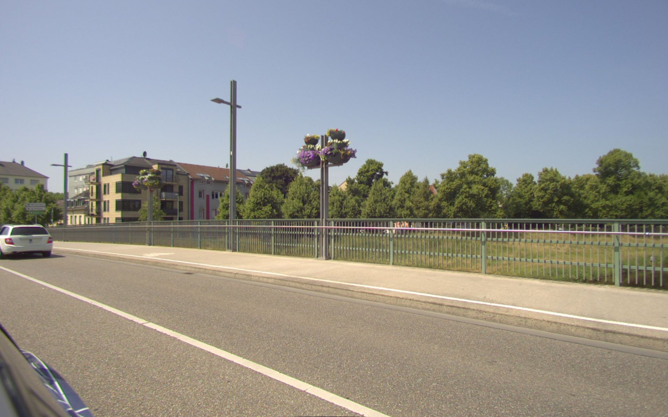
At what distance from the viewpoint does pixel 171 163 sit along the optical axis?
63832 mm

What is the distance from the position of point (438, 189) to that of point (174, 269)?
7001 centimetres

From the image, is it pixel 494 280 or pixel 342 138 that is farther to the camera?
pixel 494 280

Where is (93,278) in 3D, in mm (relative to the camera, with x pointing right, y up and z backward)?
(-6204, -1827, -9147)

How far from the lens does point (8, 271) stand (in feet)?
35.2

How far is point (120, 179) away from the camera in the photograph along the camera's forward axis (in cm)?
5234

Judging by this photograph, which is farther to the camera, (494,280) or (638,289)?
(494,280)

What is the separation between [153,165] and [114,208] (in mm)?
10132

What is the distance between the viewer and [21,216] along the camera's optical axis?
133 feet

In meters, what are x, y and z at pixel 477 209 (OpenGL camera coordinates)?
(28.75, -0.31, -67.36)

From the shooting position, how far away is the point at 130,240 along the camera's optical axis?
67.0ft

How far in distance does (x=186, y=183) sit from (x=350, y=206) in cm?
2913

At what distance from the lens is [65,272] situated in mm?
10571

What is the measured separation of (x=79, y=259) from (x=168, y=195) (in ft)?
144

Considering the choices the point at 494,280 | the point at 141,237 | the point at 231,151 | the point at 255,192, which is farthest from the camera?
the point at 255,192

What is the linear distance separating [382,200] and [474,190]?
22.6 metres

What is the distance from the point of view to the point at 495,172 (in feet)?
243

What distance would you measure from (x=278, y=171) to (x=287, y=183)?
261cm

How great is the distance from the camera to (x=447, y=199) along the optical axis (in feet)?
226

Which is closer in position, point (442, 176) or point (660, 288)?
point (660, 288)

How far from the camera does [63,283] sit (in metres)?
8.44

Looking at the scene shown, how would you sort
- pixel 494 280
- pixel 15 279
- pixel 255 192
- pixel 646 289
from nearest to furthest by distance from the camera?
pixel 646 289 < pixel 15 279 < pixel 494 280 < pixel 255 192

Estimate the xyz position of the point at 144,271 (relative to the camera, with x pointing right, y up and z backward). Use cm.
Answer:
(-574, -194, -1082)
